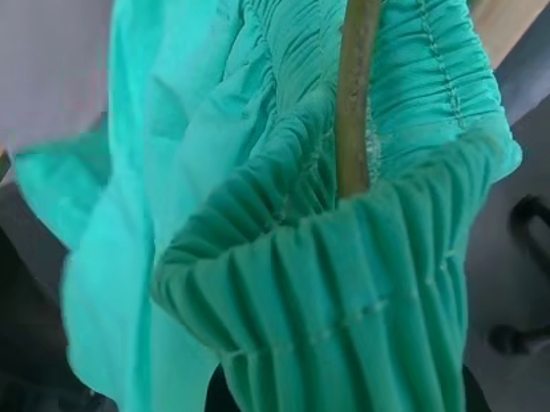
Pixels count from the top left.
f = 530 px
Does the surface at (312,261) appear deeper in the image than the surface at (415,15)? Answer yes or no. no
Which lies at the greater depth: the surface at (250,262) or the surface at (533,326)? Answer in a sentence. My answer is the surface at (533,326).
which one is more distant the surface at (363,255) or the surface at (389,80)
Answer in a sentence. The surface at (389,80) is farther.
What's the z-distance of the surface at (358,223) from the camera? Report lengths in centimeters. Answer in a sentence. The camera is 6.5 centimetres from the surface at (358,223).
